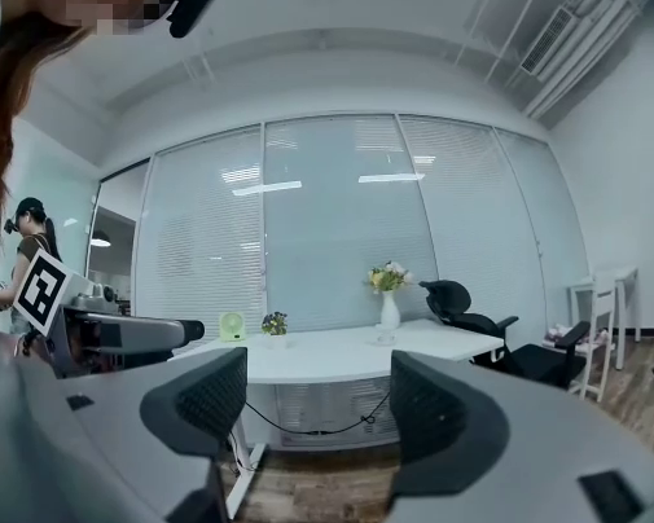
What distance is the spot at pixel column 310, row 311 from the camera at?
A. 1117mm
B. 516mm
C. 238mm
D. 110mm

A

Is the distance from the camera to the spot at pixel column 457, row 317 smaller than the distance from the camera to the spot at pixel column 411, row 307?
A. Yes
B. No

A

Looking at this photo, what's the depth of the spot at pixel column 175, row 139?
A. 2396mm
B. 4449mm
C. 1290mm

C

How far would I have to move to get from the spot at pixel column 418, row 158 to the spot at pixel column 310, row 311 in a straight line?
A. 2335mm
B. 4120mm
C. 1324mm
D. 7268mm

C

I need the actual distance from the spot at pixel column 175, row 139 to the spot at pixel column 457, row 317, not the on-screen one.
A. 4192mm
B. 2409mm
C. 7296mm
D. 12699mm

B

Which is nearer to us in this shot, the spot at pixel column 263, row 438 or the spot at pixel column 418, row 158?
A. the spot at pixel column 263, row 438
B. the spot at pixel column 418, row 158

A

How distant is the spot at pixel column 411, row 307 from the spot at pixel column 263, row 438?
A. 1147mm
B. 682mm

A

